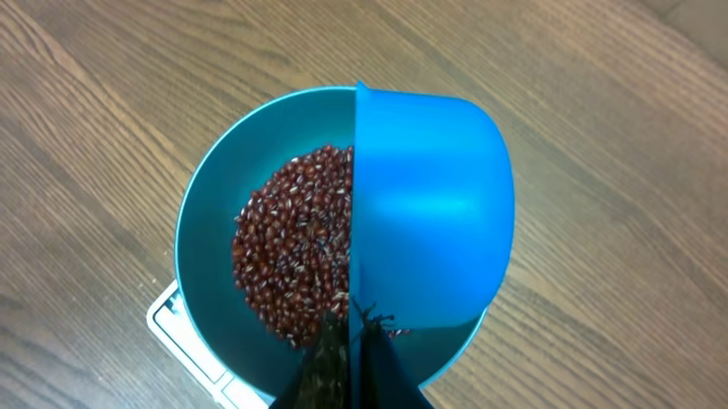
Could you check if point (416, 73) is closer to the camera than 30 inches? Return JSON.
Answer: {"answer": true}
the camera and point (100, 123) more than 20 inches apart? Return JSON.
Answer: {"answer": false}
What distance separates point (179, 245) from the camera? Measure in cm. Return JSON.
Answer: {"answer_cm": 19.0}
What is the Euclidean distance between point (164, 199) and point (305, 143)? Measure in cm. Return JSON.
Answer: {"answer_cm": 13.5}
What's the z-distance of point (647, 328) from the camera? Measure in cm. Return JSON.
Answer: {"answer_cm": 28.8}
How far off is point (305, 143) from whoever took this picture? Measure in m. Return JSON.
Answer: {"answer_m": 0.246}
